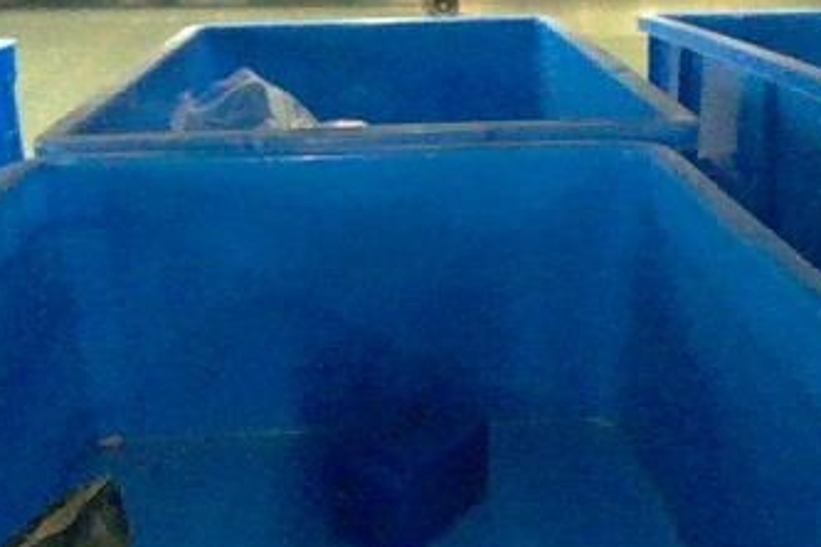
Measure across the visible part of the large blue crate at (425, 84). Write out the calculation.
Physical size: about 34.6 cm
Edge pixels: (119, 86), (649, 84)
Size in the image = sqrt((649 - 119)^2 + (86 - 84)^2) = 530 px
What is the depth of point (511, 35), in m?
0.93
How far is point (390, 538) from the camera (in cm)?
43.1
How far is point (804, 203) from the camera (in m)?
0.62
